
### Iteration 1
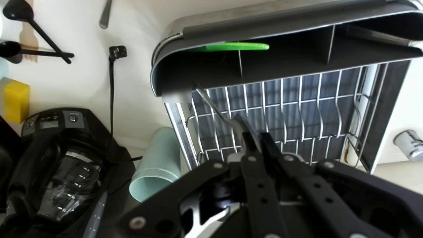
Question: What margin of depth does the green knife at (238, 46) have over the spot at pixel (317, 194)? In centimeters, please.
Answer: 15.5 cm

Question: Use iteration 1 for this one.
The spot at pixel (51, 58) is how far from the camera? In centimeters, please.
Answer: 42.5 cm


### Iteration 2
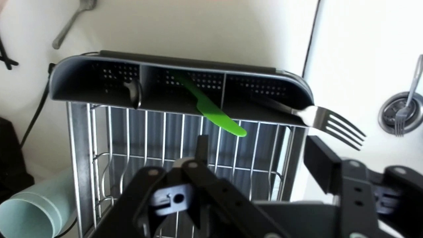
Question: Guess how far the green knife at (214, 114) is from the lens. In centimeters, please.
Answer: 27.6 cm


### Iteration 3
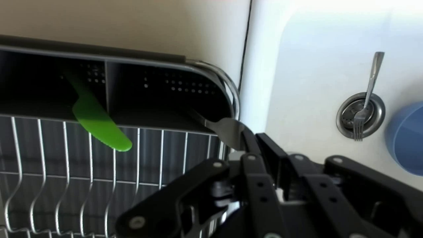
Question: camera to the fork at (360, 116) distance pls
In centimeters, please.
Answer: 55.1 cm

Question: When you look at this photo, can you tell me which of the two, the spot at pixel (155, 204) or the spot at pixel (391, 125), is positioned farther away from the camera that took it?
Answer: the spot at pixel (391, 125)

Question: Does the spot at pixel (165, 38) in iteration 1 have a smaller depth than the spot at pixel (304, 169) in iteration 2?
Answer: yep

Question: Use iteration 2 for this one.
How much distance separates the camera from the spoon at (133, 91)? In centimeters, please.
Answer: 26.9 cm

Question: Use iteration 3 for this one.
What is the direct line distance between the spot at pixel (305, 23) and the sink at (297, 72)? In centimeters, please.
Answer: 9.7 cm

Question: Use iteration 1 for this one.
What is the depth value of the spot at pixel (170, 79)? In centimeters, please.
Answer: 29.5 cm

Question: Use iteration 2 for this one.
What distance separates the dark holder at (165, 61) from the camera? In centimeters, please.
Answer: 26.9 cm

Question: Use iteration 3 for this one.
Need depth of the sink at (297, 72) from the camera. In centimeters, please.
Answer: 51.0 cm

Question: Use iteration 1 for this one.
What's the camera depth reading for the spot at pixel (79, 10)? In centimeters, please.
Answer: 37.5 cm

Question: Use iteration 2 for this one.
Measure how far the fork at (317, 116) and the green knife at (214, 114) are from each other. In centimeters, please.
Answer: 11.1 cm

